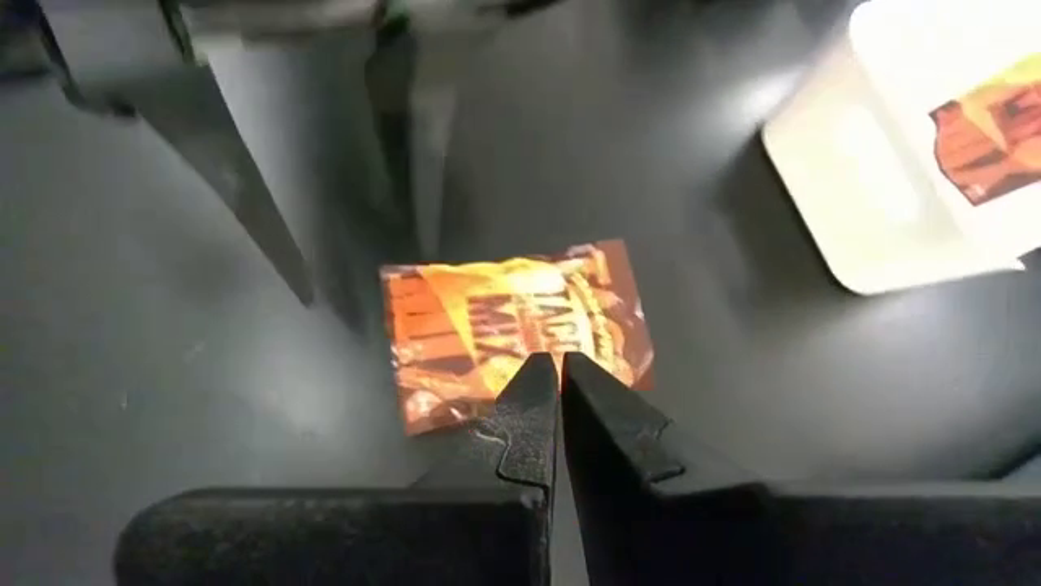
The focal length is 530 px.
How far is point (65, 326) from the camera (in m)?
0.218
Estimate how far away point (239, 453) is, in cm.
21.9
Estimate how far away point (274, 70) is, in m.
0.267
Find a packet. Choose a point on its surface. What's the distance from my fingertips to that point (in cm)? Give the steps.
Where the fingertips would meet: at (569, 382), depth ~ 10.9 cm
Packet: at (511, 326), depth ~ 25.0 cm
Forward = object depth - fingertip depth = 25.0 - 10.9 = 14.1 cm
Right of the fingertips ~ -1.4 cm
Down from the fingertips ~ -0.2 cm
Total distance = sqrt(forward**2 + right**2 + down**2) = sqrt(14.1**2 + (-1.4)**2 + (-0.2)**2) = 14.2 cm
